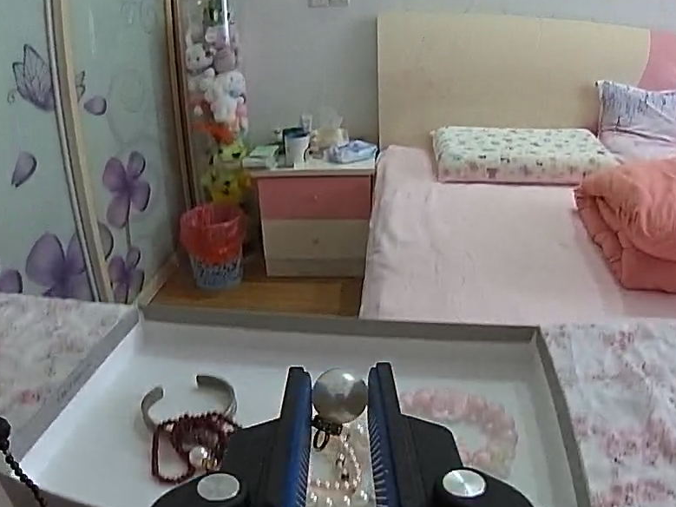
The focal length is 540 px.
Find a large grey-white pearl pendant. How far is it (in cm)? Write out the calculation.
Pixel: (338, 395)
Opposite edges: (331, 423), (347, 371)
Size in the image = √((347 − 331)² + (423 − 371)²) = 54 px
True size ≈ 1.3 cm
Depth = focal length × true size ÷ size in the image = 540 × 1.3 ÷ 54 = 13.0 cm
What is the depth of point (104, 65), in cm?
163.7
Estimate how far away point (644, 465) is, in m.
0.276
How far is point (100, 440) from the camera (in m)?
0.320
